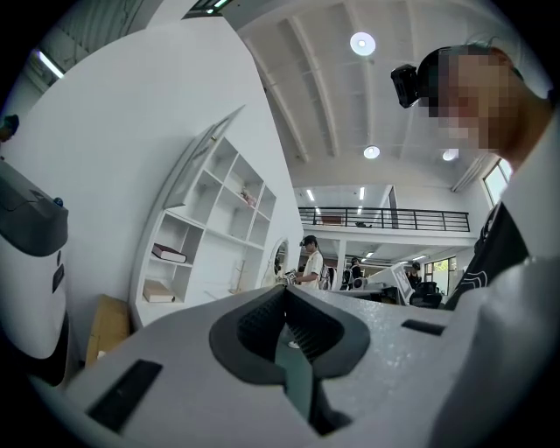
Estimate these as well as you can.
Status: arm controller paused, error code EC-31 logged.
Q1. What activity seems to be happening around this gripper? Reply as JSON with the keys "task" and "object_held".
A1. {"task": "a person wearing a headset seems to be operating or demonstrating with a robot gripper", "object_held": null}

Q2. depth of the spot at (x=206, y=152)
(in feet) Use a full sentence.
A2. The distance from the camera to the spot at (x=206, y=152) is 1.6 ft.

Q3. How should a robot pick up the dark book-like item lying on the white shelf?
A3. Grip its edges and slide it out level.

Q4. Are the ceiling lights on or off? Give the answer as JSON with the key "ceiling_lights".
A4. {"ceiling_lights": "on"}

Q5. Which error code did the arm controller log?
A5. EC-31

